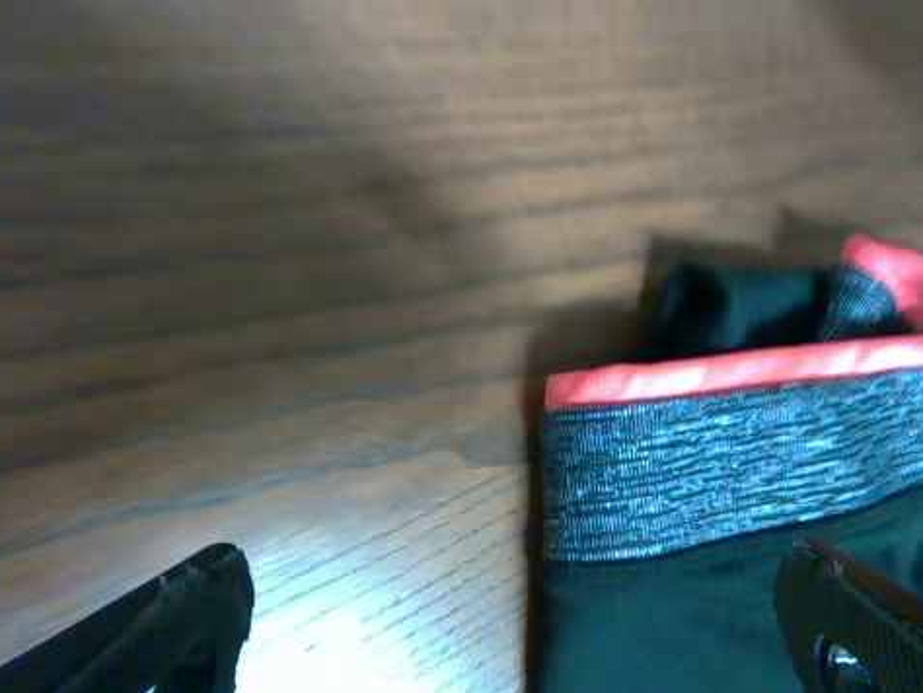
To aim the arm at the dark fabric at (661, 616), jog it 3.8 centimeters to the right and 5.9 centimeters down.
Counting only the direction the gripper points, the dark fabric at (661, 616) is ahead of the jaw tips by 4.4 centimeters.
